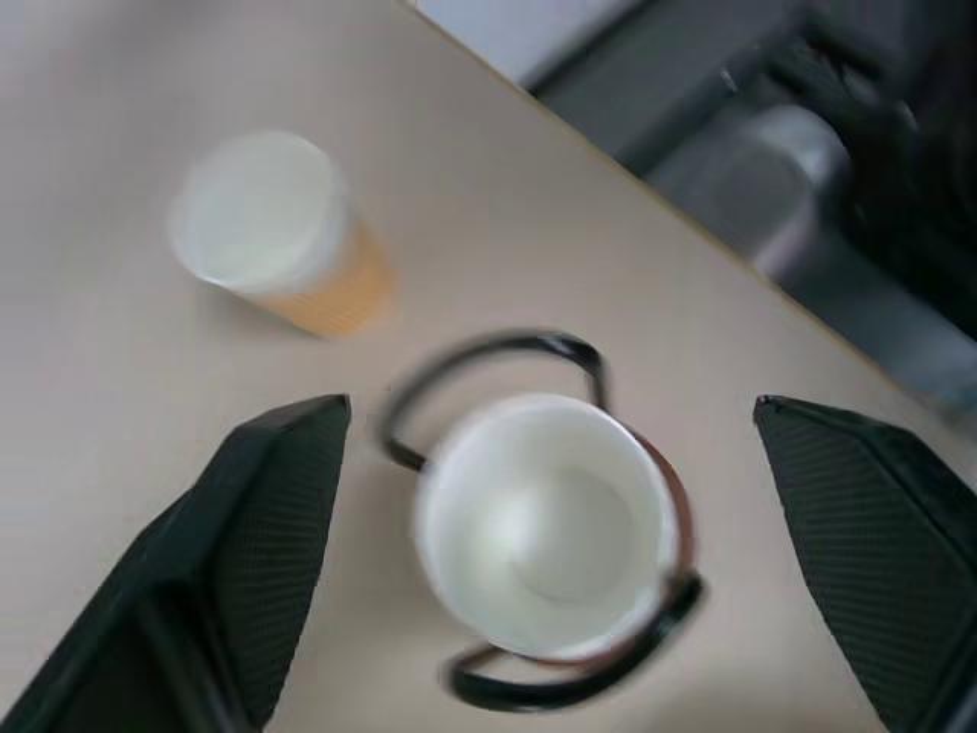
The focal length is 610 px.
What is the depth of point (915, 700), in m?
0.07
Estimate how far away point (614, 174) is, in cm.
31.0
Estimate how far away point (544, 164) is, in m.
0.32
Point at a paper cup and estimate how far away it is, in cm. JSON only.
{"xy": [266, 228], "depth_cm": 23.8}
